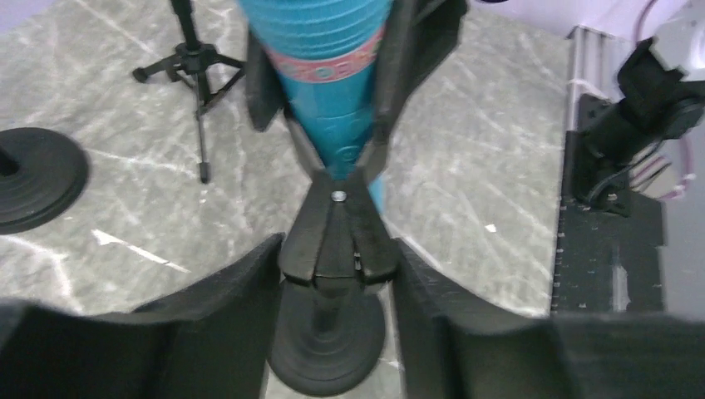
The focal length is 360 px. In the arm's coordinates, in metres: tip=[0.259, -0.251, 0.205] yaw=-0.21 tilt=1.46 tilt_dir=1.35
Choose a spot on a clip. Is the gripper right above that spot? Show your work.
Clip: pixel (337, 237)
Going straight down, the gripper lands at: (336, 243)
Error right in the image ≈ -0.002 m
Error up in the image ≈ -0.013 m
Image right, in the arm's axes = (cos(yaw), sin(yaw)) = (cos(-0.21), sin(-0.21)) = (0.978, -0.208)
Image up, in the arm's axes = (-sin(yaw), cos(yaw)) = (0.208, 0.978)
Move = error right × image right + error up × image up = -0.002 × (0.978, -0.208) + (-0.013) × (0.208, 0.978) = (-0.005, -0.012) m
Target = tip + move = (0.259, -0.251) + (-0.005, -0.012) = (0.254, -0.263) m
Length of the move = √((-0.005)² + (-0.012)²) = 0.013 m
Lined up (within 0.02 m)? 0.013 < 0.02, so yes
